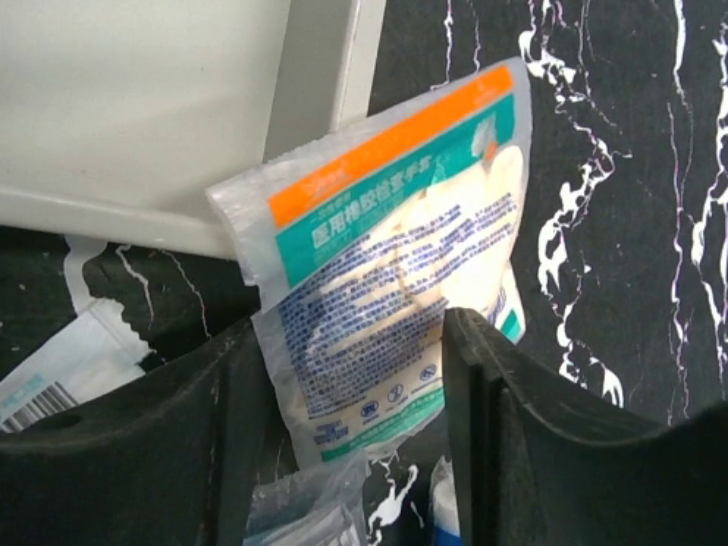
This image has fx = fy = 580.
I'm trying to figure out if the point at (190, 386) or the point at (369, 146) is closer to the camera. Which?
the point at (190, 386)
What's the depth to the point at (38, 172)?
122 millimetres
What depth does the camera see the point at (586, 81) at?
214 millimetres
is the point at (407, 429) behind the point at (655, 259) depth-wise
no
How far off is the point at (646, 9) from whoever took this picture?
230 millimetres
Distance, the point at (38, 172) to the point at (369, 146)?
69 millimetres
